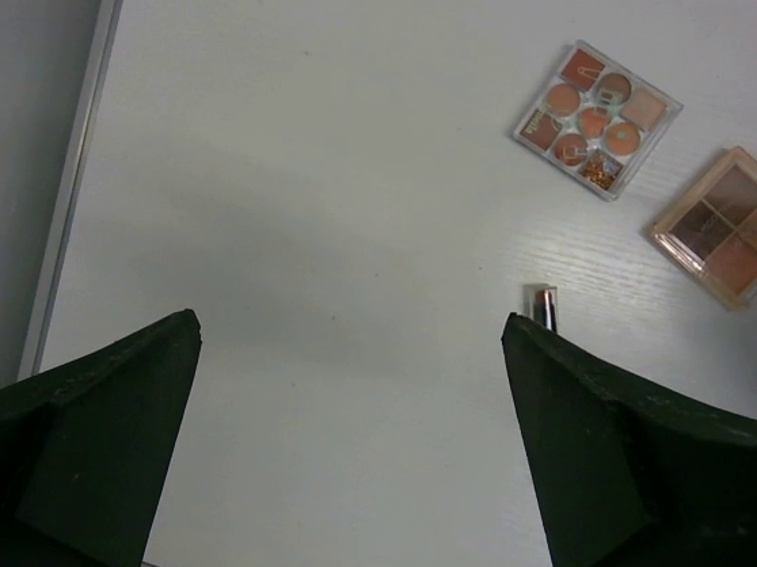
> How far ahead of the fingertips is the brown four-pan palette at (731, 229), measured along the gripper's pointing direction? (Unit: millimetres) No need to be exact.
119
> Estimate the left/right move needed to align the gripper with the brown four-pan palette at (731, 229). (Unit: millimetres) No need to be exact. Positive means right.
+210
